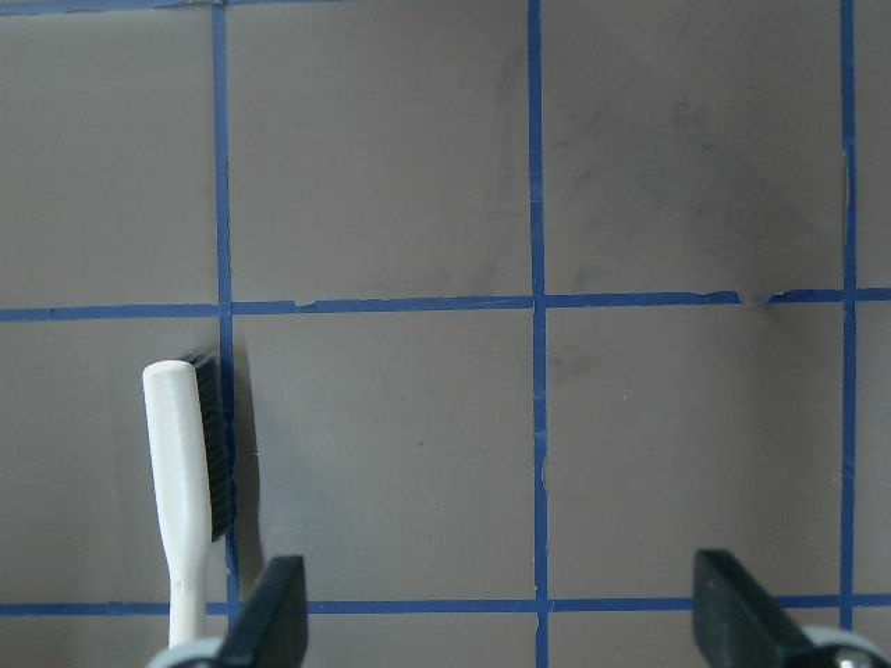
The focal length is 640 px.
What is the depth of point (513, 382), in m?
0.498
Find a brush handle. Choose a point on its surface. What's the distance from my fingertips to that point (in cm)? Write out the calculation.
Where the fingertips would meet: pixel (497, 571), depth ≈ 16.0 cm
Brush handle: pixel (169, 382), depth ≈ 44.8 cm
Ahead = object depth - fingertip depth = 44.8 - 16.0 = 28.8 cm
Right of the fingertips ≈ -20.9 cm
Down from the fingertips ≈ -2.4 cm
Straight-line distance = √(ahead² + right² + down²) = √(28.8² + (-20.9)² + (-2.4)²) = 35.7 cm
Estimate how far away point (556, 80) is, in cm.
48.8
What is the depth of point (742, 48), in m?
0.483
